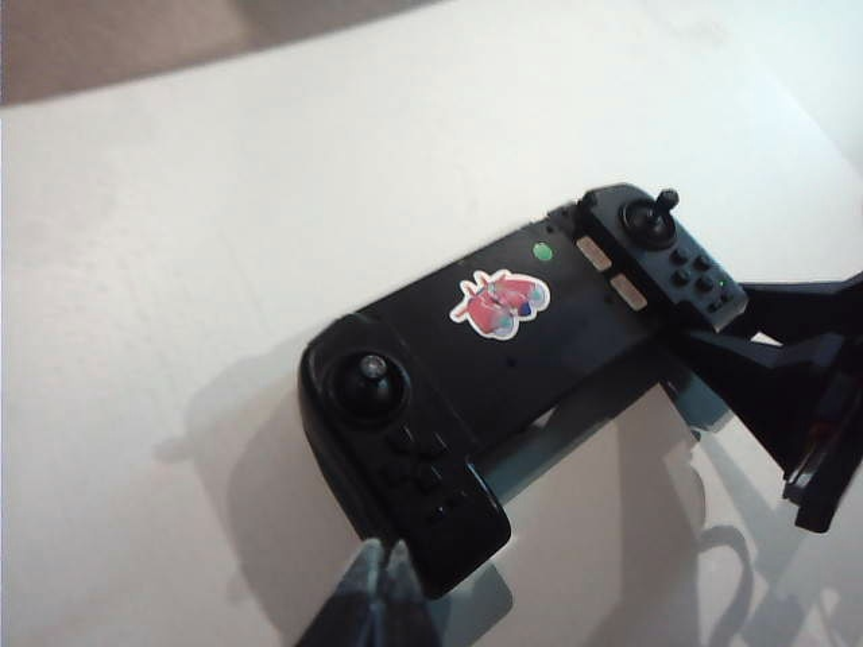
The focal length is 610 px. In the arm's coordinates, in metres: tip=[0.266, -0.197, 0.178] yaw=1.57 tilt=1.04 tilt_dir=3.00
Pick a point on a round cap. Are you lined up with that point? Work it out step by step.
Round cap: at (368, 383)
Going straight down, the gripper lands at: (309, 625)
Gap right in the image: about 0.007 m
Gap up in the image: about 0.077 m
Image right, in the arm's axes = (cos(yaw), sin(yaw)) = (cos(1.57), sin(1.57)) = (0.001, 1.000)
Image up, in the arm's axes = (-sin(yaw), cos(yaw)) = (-1.000, 0.001)
Move = gap right * image right + gap up * image up = 0.007 * (0.001, 1.000) + 0.077 * (-1.000, 0.001) = (-0.077, 0.007) m
Goal = tip + move = (0.266, -0.197) + (-0.077, 0.007) = (0.189, -0.190) m
Distance to move = sqrt((-0.077)^2 + 0.007^2) = 0.077 m
Lined up (within 0.02 m)? 0.077 >= 0.02, so no
